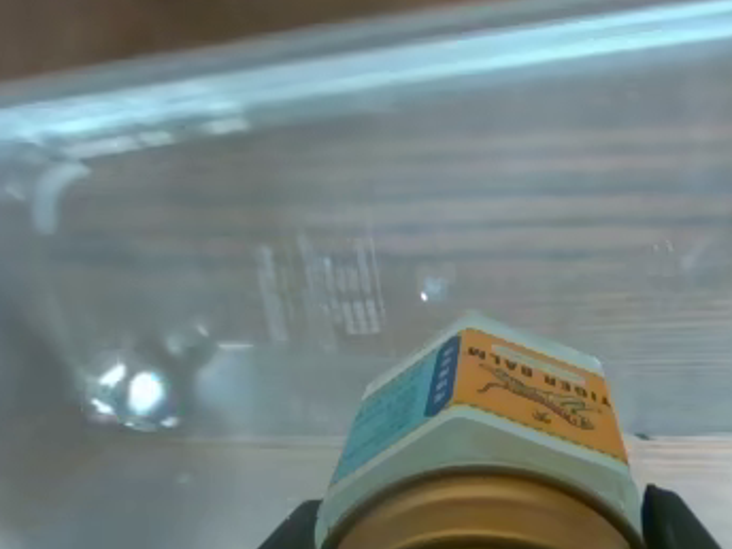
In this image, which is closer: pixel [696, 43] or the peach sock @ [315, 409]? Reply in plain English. This photo doesn't show any peach sock.
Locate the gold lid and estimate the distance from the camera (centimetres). [484, 545], 6.8 centimeters
